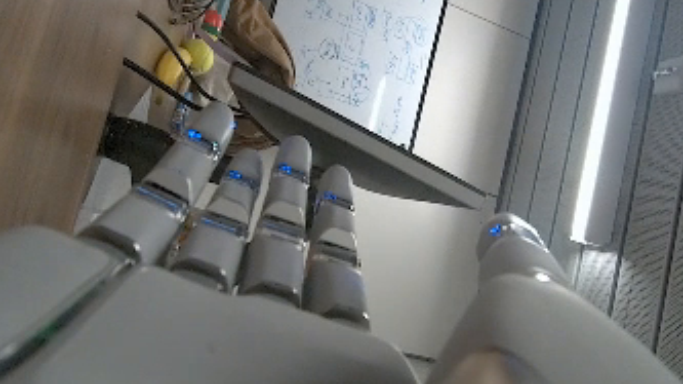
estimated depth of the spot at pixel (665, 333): 145.2 cm
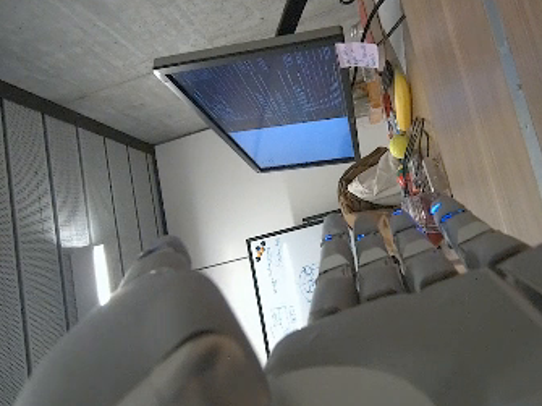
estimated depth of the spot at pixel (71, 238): 188.7 cm
